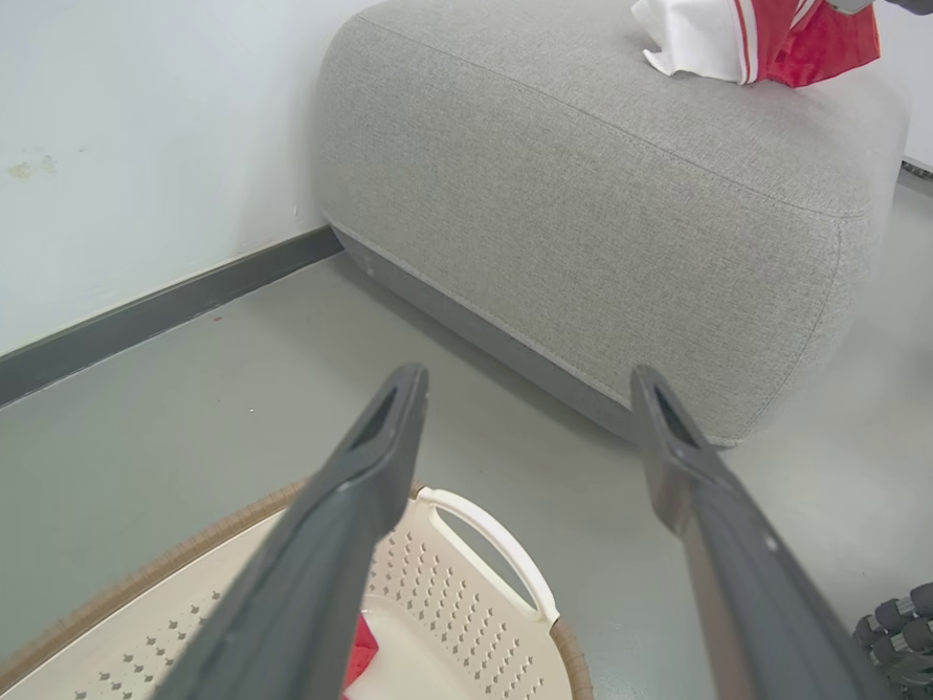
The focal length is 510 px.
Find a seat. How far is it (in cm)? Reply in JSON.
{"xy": [584, 174], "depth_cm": 38.1}
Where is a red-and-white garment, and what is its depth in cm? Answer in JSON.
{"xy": [773, 37], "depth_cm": 40.8}
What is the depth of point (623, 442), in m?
0.563
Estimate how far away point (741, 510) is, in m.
0.075
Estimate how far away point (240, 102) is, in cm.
48.2
